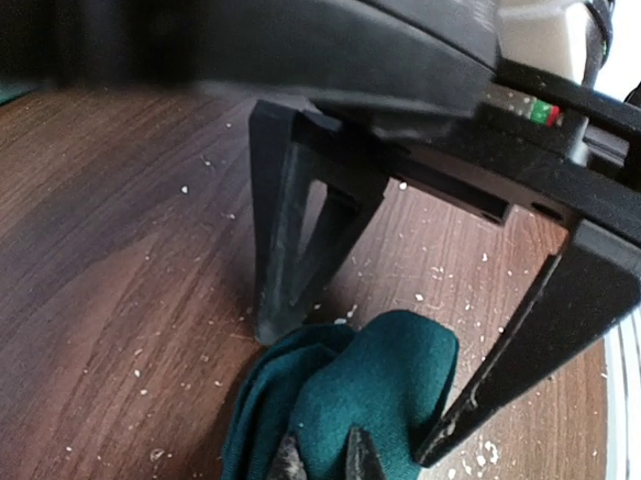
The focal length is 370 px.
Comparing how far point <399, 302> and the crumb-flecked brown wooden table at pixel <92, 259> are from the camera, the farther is point <399, 302>.
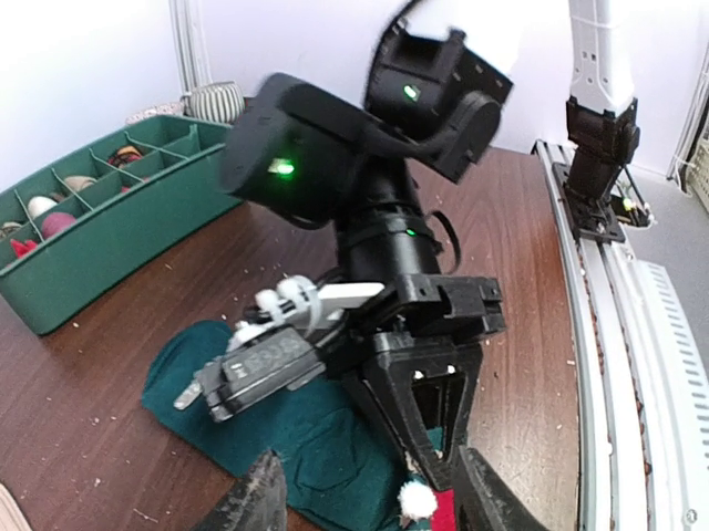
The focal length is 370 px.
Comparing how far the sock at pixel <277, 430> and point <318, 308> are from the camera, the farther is the sock at pixel <277, 430>.
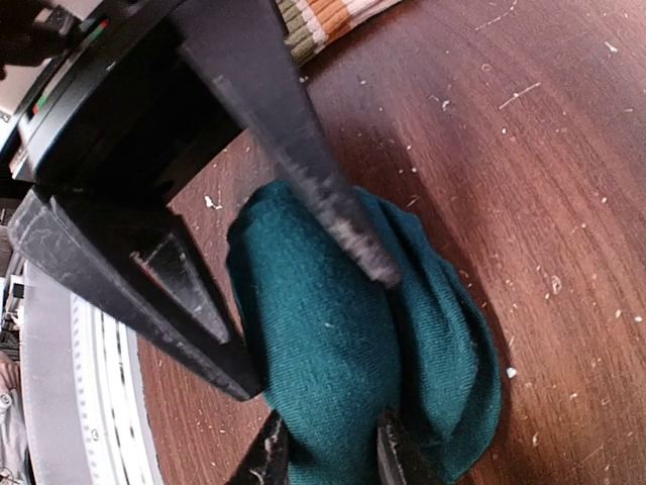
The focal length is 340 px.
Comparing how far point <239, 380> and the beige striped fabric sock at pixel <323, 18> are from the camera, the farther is the beige striped fabric sock at pixel <323, 18>.
